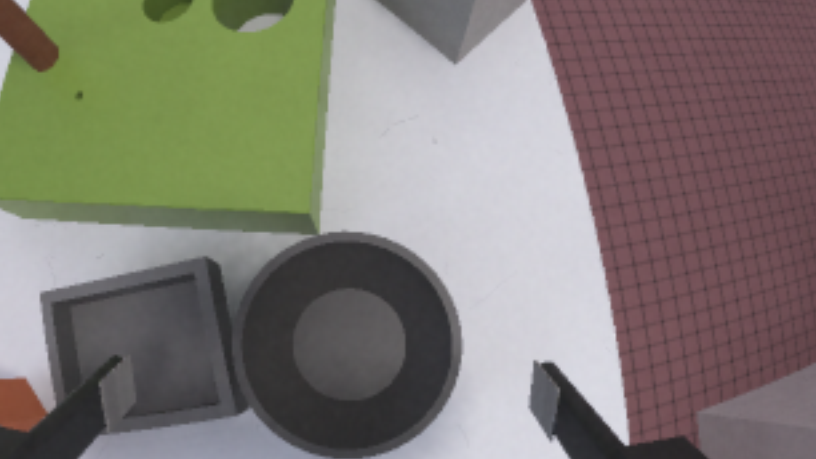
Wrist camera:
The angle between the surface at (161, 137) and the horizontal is 0°.
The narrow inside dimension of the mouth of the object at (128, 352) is 53 mm.
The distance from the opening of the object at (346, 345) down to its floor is 33 mm.
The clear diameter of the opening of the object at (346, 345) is 76 mm.
